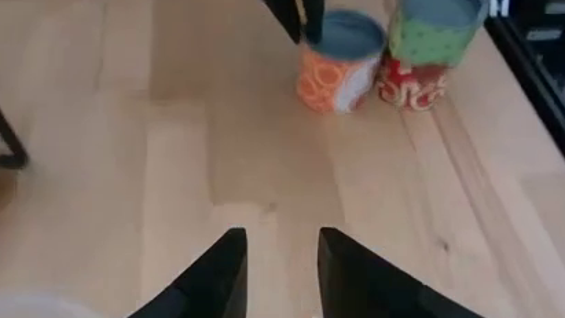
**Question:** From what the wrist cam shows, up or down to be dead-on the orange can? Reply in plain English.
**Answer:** Should be up.

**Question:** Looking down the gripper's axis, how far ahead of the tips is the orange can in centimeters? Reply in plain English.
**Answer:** 23.7 cm along the approach axis.

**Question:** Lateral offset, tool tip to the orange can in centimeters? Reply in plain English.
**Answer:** I'd say 6.3 cm right.

